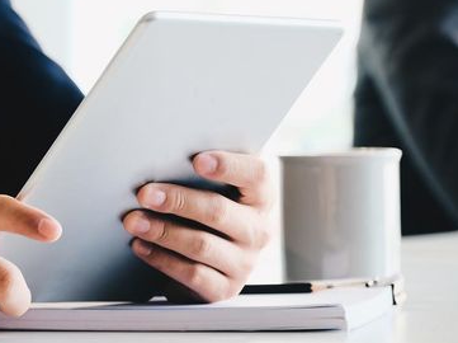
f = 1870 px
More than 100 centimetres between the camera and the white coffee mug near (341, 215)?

yes

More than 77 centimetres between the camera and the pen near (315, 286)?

yes

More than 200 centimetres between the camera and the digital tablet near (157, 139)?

no

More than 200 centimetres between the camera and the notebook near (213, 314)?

no

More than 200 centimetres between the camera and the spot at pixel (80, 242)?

no

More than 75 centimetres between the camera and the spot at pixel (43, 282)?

yes

